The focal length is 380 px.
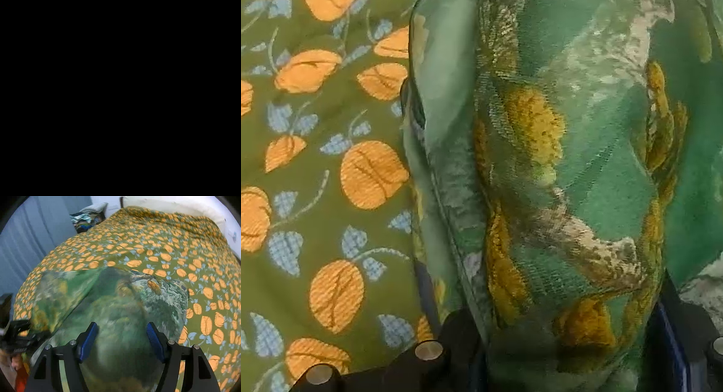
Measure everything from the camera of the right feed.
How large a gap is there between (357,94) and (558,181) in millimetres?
151

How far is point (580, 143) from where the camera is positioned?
66mm

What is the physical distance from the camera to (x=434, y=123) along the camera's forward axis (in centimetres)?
11.0

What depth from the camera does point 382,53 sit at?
0.196 metres

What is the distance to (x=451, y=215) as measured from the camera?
10.2 cm

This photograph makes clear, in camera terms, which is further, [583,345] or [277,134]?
[277,134]

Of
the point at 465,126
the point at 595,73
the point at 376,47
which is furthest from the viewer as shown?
the point at 376,47

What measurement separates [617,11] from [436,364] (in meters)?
0.083

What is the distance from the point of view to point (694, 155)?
88 millimetres

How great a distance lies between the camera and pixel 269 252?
0.495ft

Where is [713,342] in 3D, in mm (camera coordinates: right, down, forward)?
(49, 34, 68)

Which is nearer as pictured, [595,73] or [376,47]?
[595,73]

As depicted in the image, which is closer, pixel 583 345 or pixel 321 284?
pixel 583 345

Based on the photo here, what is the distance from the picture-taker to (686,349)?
0.229 ft

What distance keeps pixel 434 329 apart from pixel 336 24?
180 mm

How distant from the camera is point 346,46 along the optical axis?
19.7cm

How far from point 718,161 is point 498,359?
0.255ft

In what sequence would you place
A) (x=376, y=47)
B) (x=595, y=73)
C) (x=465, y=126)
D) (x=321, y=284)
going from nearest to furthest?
(x=595, y=73), (x=465, y=126), (x=321, y=284), (x=376, y=47)

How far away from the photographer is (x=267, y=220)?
0.156 meters

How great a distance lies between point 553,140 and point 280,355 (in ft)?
0.476

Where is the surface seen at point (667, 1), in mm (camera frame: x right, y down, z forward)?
(39, -44, 69)

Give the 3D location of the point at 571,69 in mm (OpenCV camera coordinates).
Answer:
(16, -23, 66)
